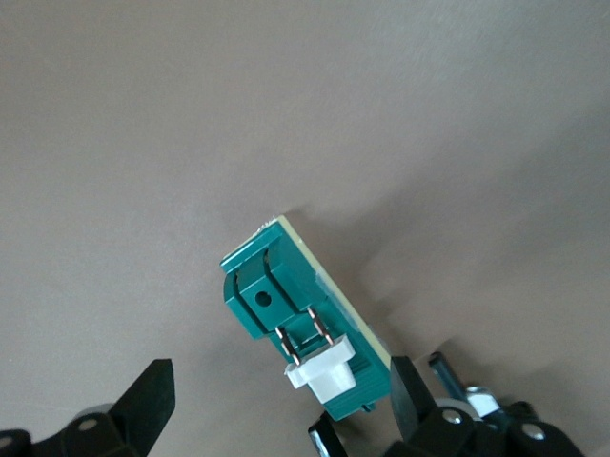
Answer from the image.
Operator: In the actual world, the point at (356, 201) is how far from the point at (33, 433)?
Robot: 33.2 centimeters
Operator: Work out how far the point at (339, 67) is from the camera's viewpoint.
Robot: 20.6 centimeters
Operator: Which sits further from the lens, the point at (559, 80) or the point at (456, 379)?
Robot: the point at (456, 379)
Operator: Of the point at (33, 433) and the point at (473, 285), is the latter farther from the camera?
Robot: nope
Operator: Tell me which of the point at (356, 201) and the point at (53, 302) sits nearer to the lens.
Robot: the point at (356, 201)
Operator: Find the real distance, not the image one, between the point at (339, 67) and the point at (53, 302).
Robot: 26.4 centimeters
